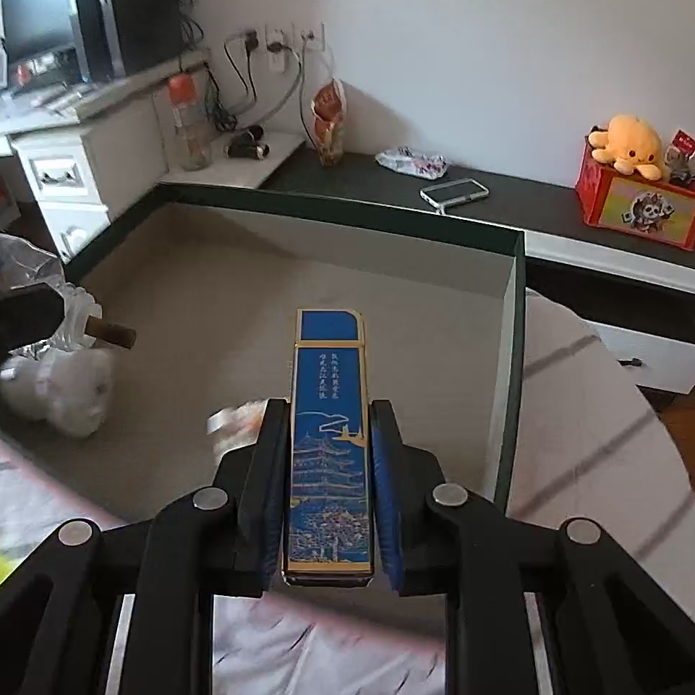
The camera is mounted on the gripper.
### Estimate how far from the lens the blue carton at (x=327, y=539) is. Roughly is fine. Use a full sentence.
The depth of the blue carton at (x=327, y=539) is 0.08 meters.

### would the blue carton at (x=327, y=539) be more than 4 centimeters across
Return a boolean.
False

